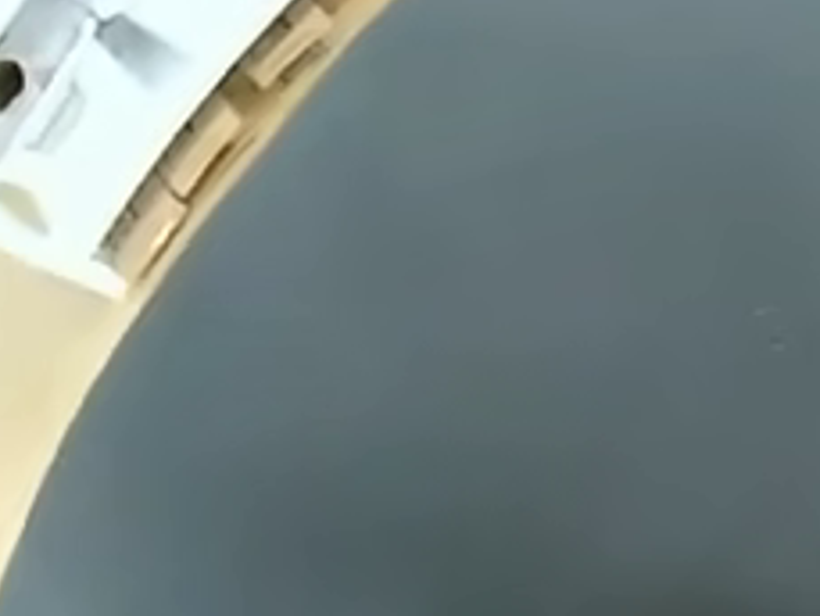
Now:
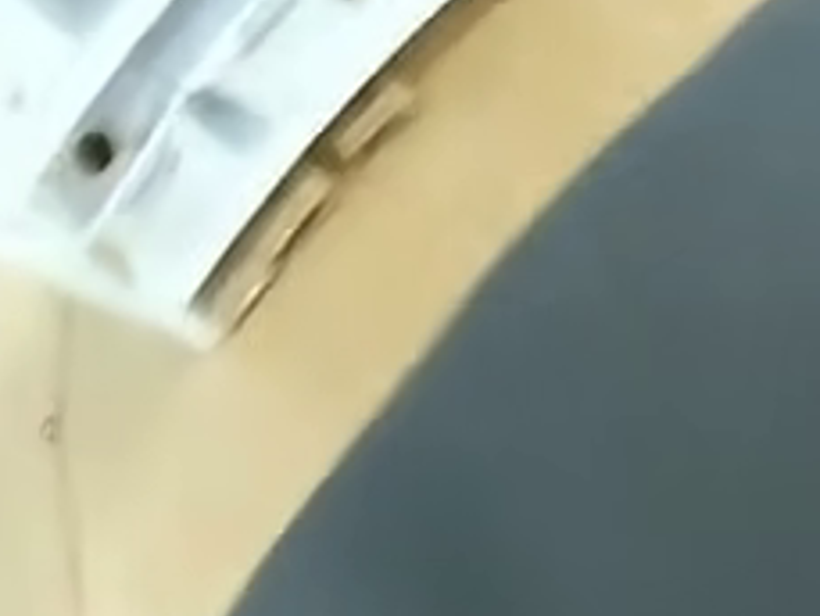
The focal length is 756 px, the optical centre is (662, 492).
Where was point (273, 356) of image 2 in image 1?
hidden
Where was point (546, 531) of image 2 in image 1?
[441, 296]
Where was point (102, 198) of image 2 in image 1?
[8, 136]
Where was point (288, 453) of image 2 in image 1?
hidden
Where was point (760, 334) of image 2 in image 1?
[748, 30]
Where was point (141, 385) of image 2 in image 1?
[53, 339]
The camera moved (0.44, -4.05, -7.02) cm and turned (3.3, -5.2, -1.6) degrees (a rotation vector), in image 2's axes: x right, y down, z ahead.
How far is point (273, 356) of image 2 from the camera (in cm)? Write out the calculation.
Match in image 1: hidden, so can't triangulate
Depth ~ 118.6 cm
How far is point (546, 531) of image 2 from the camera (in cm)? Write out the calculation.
Match in image 1: (441, 296)
Lens distortion: too large to triangulate
Depth ~ 20.8 cm
